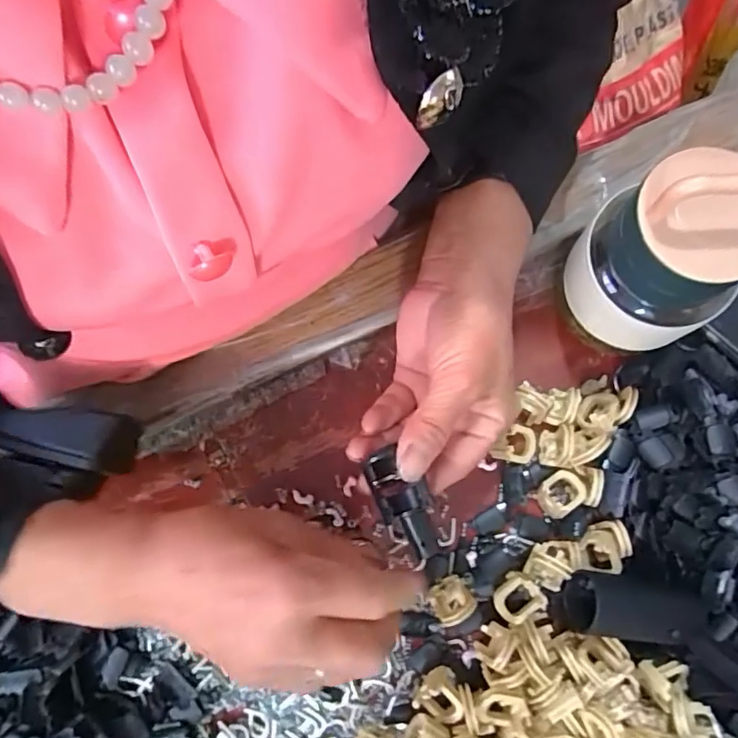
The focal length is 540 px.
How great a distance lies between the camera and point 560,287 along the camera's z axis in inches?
12.96

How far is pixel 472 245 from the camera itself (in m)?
0.268

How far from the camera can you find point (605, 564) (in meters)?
0.288

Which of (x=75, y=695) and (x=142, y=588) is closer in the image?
(x=142, y=588)

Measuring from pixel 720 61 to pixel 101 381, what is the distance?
88.6cm

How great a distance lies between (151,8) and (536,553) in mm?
278

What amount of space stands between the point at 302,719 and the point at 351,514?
0.364 ft

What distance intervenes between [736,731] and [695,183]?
279mm

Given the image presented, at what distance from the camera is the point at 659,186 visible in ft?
0.744

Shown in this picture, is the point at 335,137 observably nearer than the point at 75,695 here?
Yes

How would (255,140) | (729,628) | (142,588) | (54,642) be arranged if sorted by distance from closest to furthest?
(255,140) < (142,588) < (729,628) < (54,642)

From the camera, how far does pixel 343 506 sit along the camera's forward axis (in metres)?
0.311

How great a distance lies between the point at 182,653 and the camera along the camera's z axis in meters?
0.294

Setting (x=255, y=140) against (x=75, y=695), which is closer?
(x=255, y=140)

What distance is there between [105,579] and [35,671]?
11.4 cm

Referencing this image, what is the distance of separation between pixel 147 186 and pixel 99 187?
13 millimetres

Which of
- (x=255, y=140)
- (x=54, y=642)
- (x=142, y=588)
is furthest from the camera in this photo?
(x=54, y=642)

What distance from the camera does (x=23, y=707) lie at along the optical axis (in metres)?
0.272

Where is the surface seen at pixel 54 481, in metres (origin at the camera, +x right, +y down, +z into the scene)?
(-0.140, 0.051, 0.250)

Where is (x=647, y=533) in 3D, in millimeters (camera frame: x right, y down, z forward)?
(148, 88, 274)

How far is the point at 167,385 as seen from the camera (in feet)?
1.058

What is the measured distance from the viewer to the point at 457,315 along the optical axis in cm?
25.3

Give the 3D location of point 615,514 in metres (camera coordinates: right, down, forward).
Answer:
(0.133, 0.079, 0.279)
